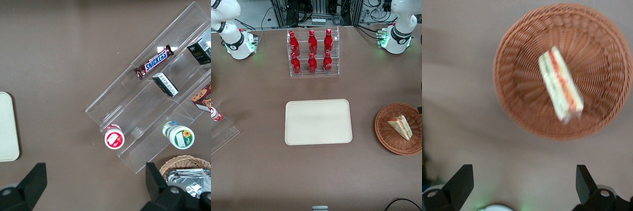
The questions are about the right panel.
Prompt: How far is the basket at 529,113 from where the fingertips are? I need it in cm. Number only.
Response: 29.6

